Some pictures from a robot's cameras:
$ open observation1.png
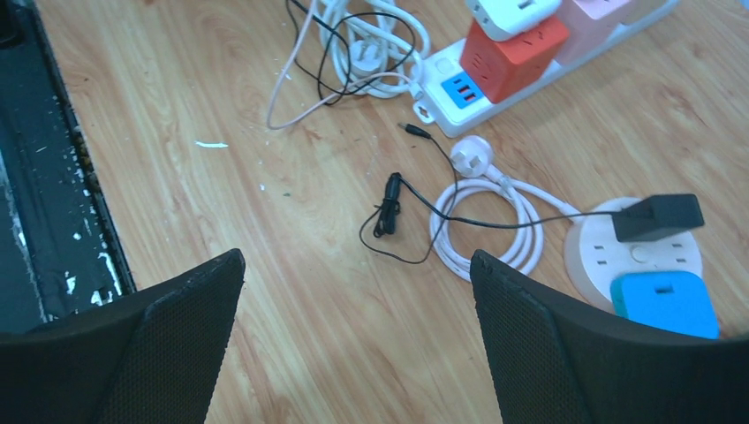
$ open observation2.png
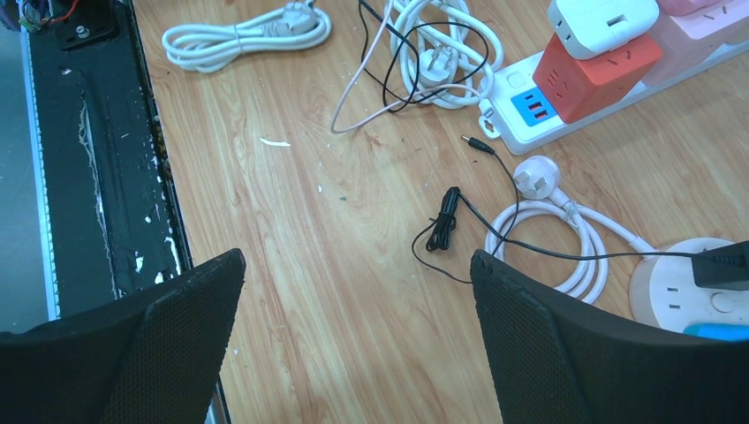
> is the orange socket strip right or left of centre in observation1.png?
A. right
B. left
A. right
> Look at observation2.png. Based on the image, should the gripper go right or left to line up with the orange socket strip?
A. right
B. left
A. right
